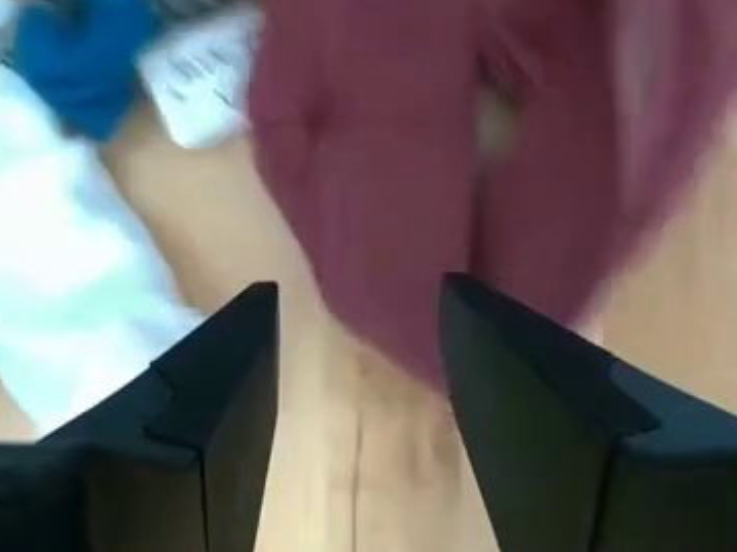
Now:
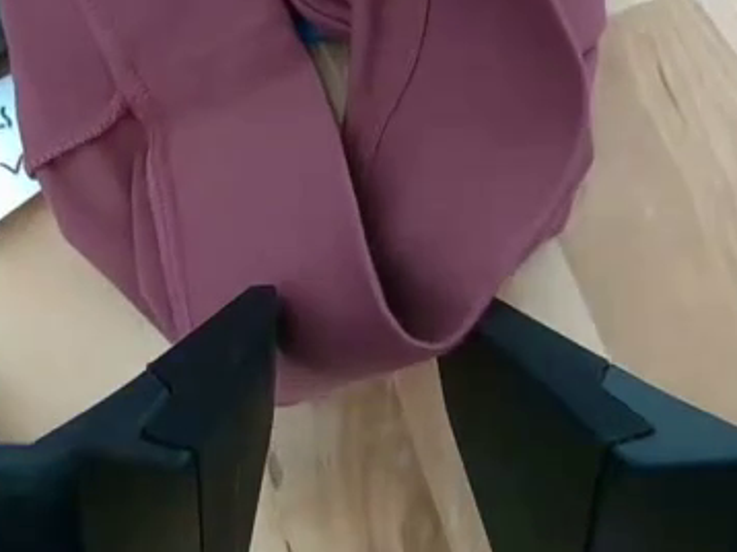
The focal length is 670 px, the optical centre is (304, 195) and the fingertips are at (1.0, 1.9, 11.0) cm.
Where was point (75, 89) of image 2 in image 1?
[298, 76]
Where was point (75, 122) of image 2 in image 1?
[291, 99]
